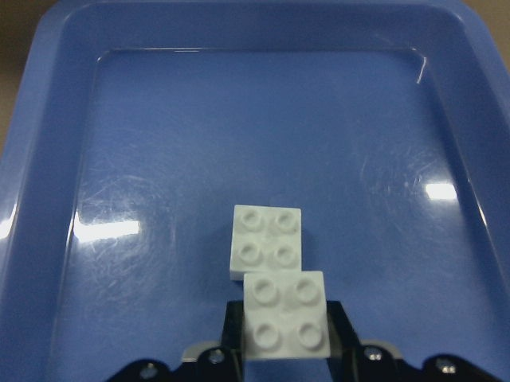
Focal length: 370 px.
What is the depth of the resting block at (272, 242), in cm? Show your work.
True size ≈ 3.1 cm
Opposite edges: (231, 242), (300, 242)
Size in pixels = 300 − 231 = 69 px
Distance = focal length × true size ÷ size in pixels = 370 × 3.1 ÷ 69 = 16.6 cm
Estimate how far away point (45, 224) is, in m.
0.17
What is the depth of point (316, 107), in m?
0.23
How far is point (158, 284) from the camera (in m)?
0.17
